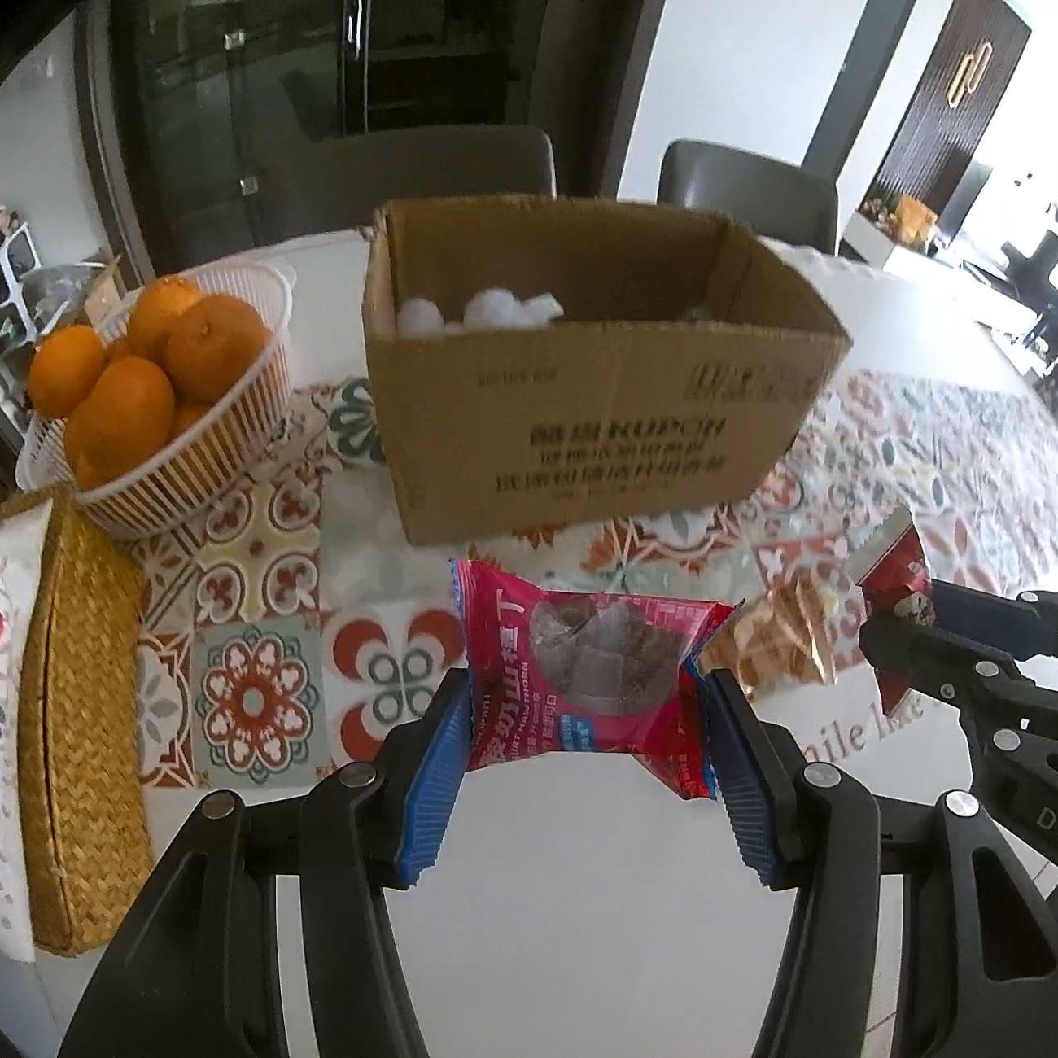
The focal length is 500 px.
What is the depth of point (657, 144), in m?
1.07
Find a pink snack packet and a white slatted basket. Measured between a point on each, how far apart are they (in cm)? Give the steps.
Pink snack packet: at (569, 670), depth ≈ 10.8 cm
White slatted basket: at (198, 465), depth ≈ 23.9 cm
Difference across the image ≈ 25.3 cm
Depth difference = 23.9 - 10.8 = 13.1 cm
Total distance = √(difference across the image² + depth difference²) = √(25.3² + 13.1²) = 28.5 cm
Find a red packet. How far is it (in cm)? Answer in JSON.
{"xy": [889, 567], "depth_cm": 13.6}
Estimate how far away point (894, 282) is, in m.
0.66
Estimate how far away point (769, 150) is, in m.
1.11
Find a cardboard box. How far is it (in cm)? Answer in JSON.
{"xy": [618, 409], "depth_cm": 22.3}
